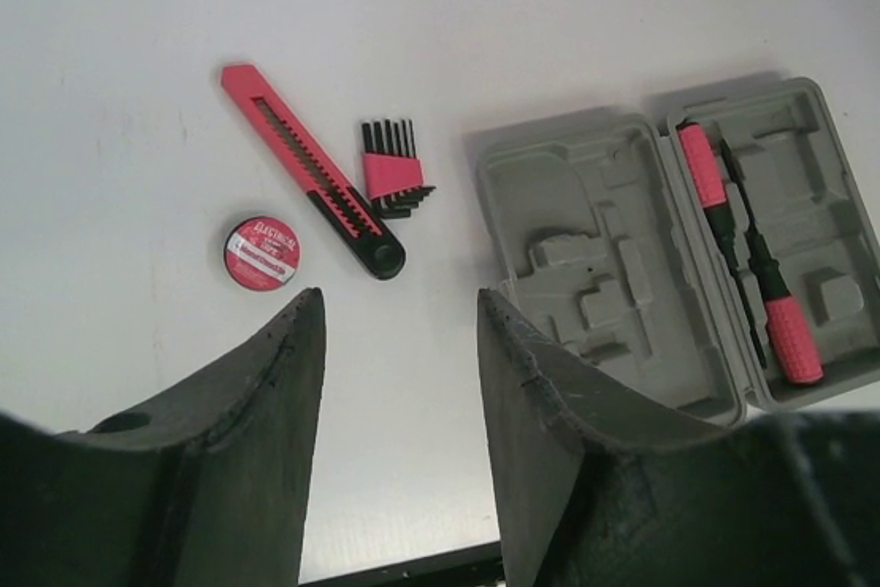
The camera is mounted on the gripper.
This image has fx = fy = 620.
<question>Is the round red disc near (262, 249) over 60 mm across? Write 1 for yes and 0 for no.</question>
<answer>0</answer>
<question>The grey tool case near (614, 267) stays where it is. Does the round red disc near (262, 249) need to be moved left or right to reach it?</question>
<answer>Right.</answer>
